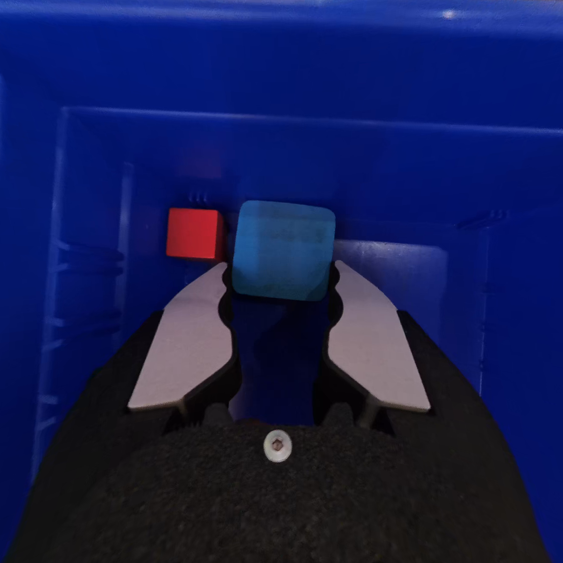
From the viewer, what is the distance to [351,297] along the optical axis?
0.10m

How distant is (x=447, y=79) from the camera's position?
0.184ft

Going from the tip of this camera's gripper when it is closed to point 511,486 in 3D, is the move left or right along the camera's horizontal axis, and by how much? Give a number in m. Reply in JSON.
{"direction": "right", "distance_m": 0.047}

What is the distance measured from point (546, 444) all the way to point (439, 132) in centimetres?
14.5

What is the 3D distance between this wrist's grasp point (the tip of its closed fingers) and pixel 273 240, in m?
0.02

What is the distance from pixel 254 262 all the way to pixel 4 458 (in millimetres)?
102

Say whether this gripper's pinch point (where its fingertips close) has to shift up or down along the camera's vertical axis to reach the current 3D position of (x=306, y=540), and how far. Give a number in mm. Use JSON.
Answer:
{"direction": "down", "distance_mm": 51}

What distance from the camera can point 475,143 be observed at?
77mm

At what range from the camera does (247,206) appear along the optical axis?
122mm

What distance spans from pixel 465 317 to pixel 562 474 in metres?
0.07

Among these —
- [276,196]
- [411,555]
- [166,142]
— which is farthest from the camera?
[276,196]

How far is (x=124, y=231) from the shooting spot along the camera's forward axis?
0.320ft

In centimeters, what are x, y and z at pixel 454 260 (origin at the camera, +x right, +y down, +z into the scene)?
(10.5, -1.3, 14.3)

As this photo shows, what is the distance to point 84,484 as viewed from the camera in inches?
1.84

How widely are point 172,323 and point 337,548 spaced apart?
0.239 feet

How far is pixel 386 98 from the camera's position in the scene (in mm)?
62

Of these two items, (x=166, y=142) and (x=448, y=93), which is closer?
(x=448, y=93)

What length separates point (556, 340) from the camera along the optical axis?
0.11 meters

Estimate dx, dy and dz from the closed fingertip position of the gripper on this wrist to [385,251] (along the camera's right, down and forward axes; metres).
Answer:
(0.064, -0.008, 0.001)

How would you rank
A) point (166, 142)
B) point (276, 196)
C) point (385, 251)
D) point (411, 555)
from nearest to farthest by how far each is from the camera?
1. point (411, 555)
2. point (166, 142)
3. point (276, 196)
4. point (385, 251)

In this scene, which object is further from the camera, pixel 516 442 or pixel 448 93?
pixel 516 442

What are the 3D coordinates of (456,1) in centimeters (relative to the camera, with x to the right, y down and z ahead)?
(3.3, -5.3, 4.5)

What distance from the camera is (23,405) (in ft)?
0.22

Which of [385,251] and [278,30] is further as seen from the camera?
[385,251]

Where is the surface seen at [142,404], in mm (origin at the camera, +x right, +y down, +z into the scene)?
(-35, 31, 60)

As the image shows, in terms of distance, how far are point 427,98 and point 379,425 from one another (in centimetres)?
8.6

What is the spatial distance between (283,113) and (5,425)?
0.378 feet
